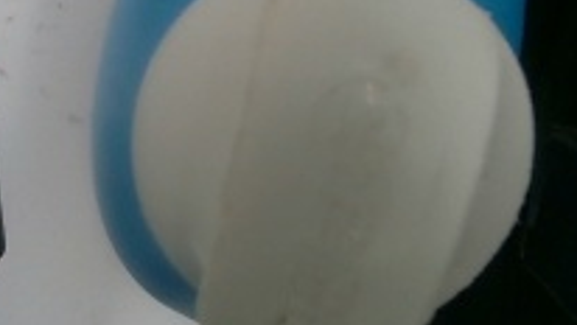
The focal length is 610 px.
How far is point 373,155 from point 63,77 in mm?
274

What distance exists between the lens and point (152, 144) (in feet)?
0.210

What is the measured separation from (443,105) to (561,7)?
1.243ft

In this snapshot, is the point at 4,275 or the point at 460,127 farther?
the point at 4,275

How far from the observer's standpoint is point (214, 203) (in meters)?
0.060

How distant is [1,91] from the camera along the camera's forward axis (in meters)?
0.293

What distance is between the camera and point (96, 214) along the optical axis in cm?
31.2

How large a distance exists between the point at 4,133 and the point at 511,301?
0.339 metres

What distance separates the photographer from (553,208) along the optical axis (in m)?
0.094

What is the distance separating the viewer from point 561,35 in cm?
39.5

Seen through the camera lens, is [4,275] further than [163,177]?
Yes

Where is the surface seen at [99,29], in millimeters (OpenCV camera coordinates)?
(-96, -67, 294)

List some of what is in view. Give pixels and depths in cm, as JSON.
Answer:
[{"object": "cap", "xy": [334, 191], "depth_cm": 5.6}]

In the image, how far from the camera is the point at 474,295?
43.6cm

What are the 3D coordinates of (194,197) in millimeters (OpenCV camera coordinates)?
(-10, 4, 62)

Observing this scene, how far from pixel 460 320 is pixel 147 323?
221 mm

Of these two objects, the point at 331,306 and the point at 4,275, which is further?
the point at 4,275

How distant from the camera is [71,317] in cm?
32.0
